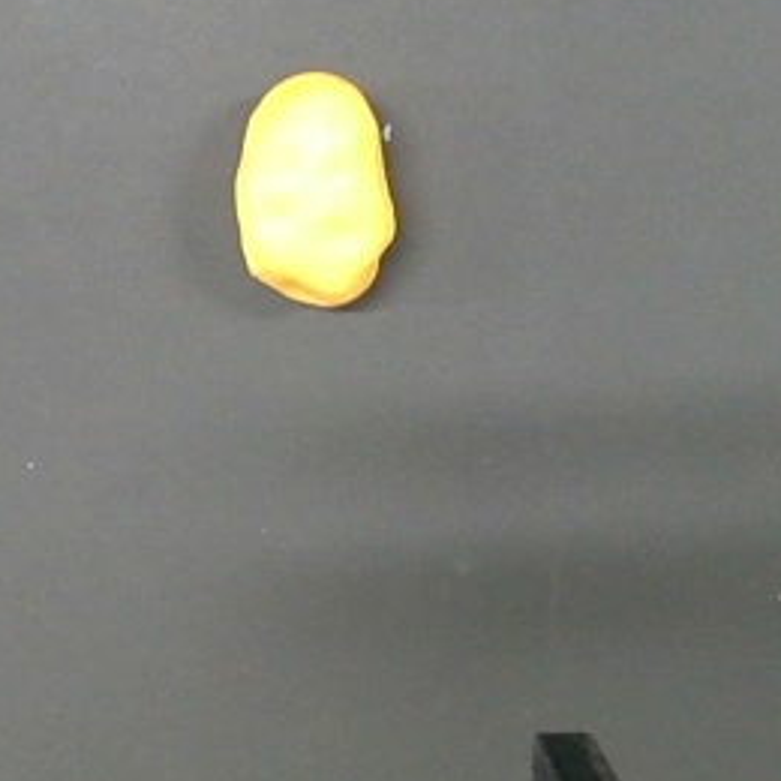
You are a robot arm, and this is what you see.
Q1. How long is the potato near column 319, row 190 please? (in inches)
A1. 3.7 inches

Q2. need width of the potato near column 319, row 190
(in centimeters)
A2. 6.3 centimeters

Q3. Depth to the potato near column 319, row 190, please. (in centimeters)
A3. 45.9 centimeters

